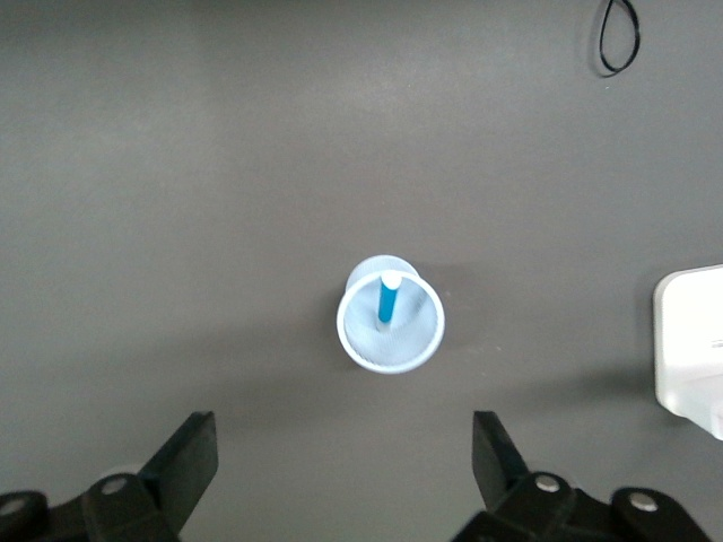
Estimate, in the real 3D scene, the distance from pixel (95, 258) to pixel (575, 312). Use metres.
0.511 m
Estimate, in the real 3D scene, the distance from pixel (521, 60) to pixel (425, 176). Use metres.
0.145 m
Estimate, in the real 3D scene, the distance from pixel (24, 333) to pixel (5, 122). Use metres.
0.212 m
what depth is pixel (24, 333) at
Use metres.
0.455 m
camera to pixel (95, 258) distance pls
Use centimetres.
44.3 cm
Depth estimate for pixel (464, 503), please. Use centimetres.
51.9 cm
